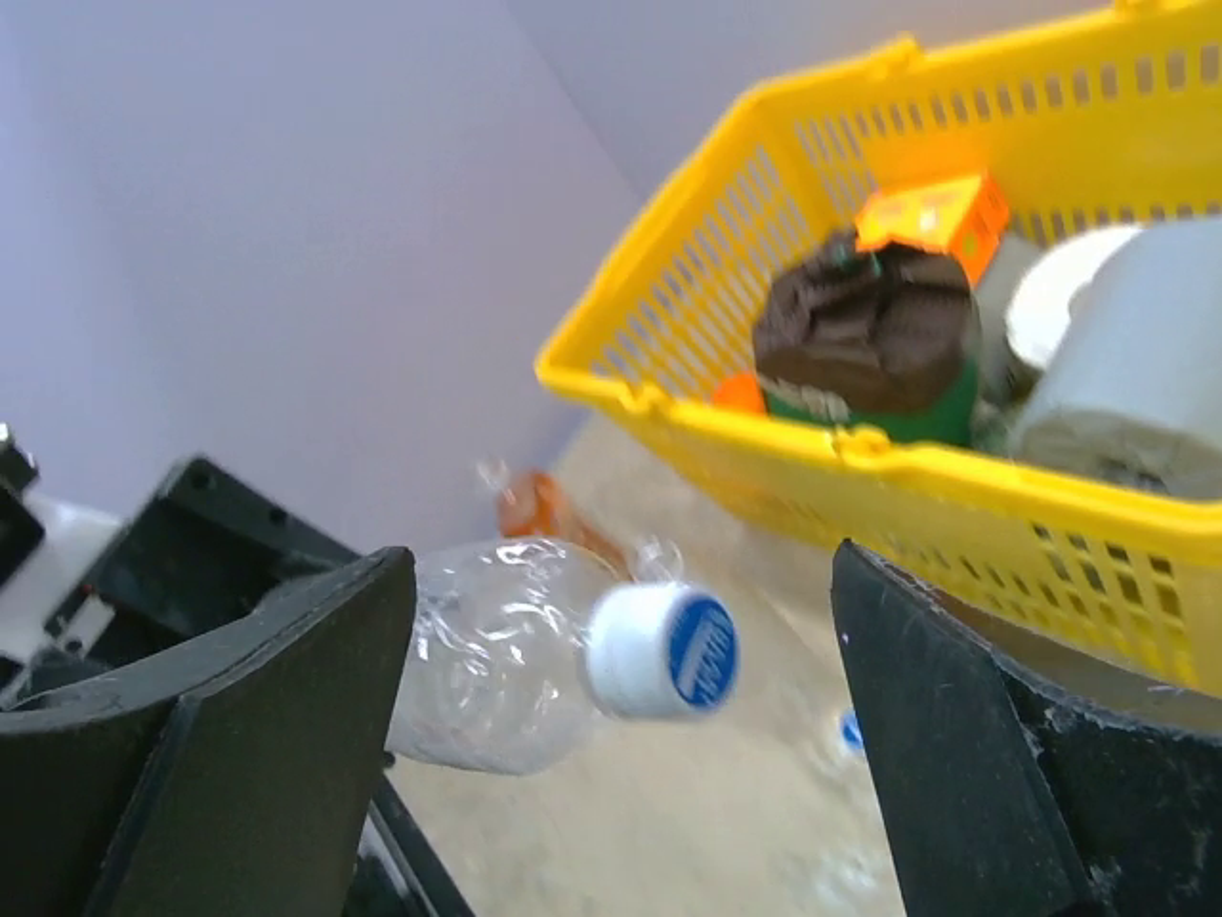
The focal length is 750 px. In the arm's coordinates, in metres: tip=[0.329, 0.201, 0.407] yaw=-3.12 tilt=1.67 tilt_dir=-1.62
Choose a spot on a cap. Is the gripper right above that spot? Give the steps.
Cap: pixel (663, 640)
Where the gripper would land: (679, 615)
Gap right in the picture ≈ -0.003 m
Gap up in the picture ≈ -0.007 m
Picture right, in the arm's axes = (cos(yaw), sin(yaw)) = (cos(-3.12), sin(-3.12)) = (-1.000, -0.022)
Picture up, in the arm's axes = (-sin(yaw), cos(yaw)) = (0.022, -1.000)
Move = gap right × picture right + gap up × picture up = -0.003 × (-1.000, -0.022) + (-0.007) × (0.022, -1.000) = (0.003, 0.007) m
Goal = tip + move = (0.329, 0.201) + (0.003, 0.007) = (0.332, 0.208) m
Length of the move = √(0.003² + 0.007²) = 0.008 m
Lined up (within 0.02 m)? 0.008 < 0.02, so yes
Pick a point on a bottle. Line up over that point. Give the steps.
Bottle: pixel (537, 644)
Where the gripper would land: (679, 615)
Gap right in the picture ≈ -0.037 m
Gap up in the picture ≈ 0.005 m, ignoring height (the point only appears below the landing spot because of the viewpoint)
Picture right, in the arm's axes = (cos(yaw), sin(yaw)) = (cos(-3.12), sin(-3.12)) = (-1.000, -0.022)
Picture up, in the arm's axes = (-sin(yaw), cos(yaw)) = (0.022, -1.000)
Move = gap right × picture right + gap up × picture up = -0.037 × (-1.000, -0.022) + 0.005 × (0.022, -1.000) = (0.037, -0.004) m
Goal = tip + move = (0.329, 0.201) + (0.037, -0.004) = (0.366, 0.197) m
Length of the move = √(0.037² + (-0.004)²) = 0.037 m
Lined up already (within 0.02 m)? 0.037 ≥ 0.02, so no
